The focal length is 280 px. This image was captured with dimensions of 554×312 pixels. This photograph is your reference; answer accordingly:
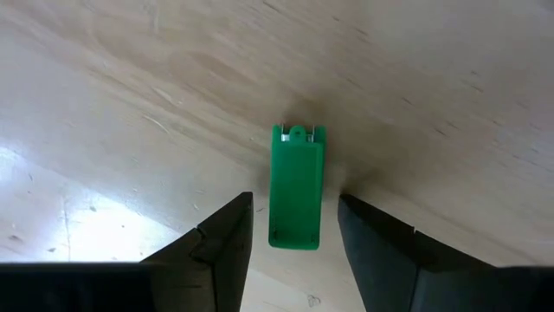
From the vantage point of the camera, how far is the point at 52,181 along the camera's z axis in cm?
12.3

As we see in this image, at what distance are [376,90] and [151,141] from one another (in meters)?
0.085

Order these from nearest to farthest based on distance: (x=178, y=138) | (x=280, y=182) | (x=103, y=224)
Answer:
(x=280, y=182) → (x=178, y=138) → (x=103, y=224)

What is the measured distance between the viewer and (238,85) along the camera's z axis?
9.6cm

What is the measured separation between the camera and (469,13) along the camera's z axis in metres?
0.079

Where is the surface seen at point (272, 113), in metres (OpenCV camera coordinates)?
(-0.002, -0.016, 0.098)

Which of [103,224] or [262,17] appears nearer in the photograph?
[262,17]

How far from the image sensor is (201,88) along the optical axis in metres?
0.098

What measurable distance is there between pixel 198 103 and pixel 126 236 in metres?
0.076

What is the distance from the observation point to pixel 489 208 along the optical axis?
102 mm

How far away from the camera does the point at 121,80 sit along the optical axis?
100mm

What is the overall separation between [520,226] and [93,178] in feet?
0.560

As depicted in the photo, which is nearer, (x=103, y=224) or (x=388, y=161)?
(x=388, y=161)

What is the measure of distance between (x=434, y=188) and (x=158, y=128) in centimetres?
10.4

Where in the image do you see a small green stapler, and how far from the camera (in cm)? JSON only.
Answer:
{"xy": [296, 185], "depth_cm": 8.5}

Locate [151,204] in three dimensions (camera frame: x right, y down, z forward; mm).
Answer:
(-55, 20, 121)

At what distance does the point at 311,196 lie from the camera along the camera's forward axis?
3.32 inches

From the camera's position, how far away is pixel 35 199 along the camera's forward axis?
12.8cm
